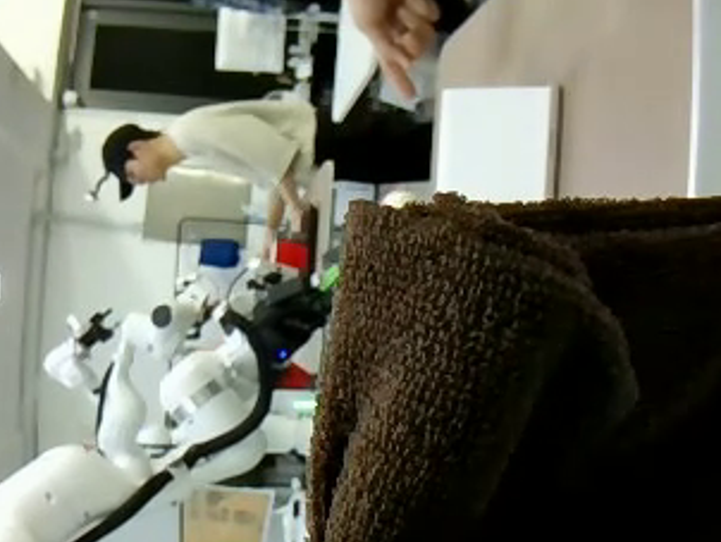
Input: Compute the depth of the point at [313, 56] in camera coordinates. Give it in feet. Number only.
Output: 15.8
Input: Give the depth of the point at [34, 77] relative to the camera. Give it in feet. Number only.
Output: 19.6
Input: The point at [313, 56] is how far from the point at [464, 177] in feet? Number only.
Output: 13.7
Input: Work out how far the point at [120, 282] is from the camera's viewpoint. Give it in feet. Number only.
Output: 20.5
Input: What depth does the camera see the point at [27, 299] at in feet? Number only.
Output: 19.1
